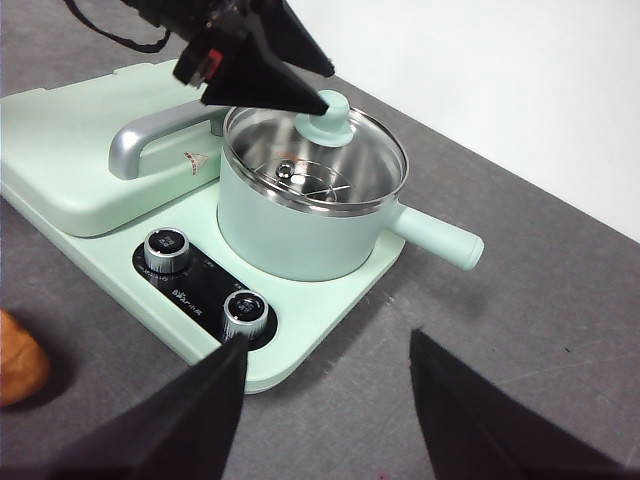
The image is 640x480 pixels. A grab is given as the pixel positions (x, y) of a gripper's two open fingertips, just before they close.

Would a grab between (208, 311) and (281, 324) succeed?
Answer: Yes

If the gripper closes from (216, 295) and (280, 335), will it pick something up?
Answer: Yes

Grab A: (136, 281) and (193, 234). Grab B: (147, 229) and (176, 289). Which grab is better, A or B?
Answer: B

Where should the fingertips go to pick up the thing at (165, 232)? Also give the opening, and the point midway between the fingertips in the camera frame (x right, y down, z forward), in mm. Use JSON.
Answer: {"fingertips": [[131, 268], [195, 243]], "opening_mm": 54, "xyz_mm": [-131, 13, 363]}

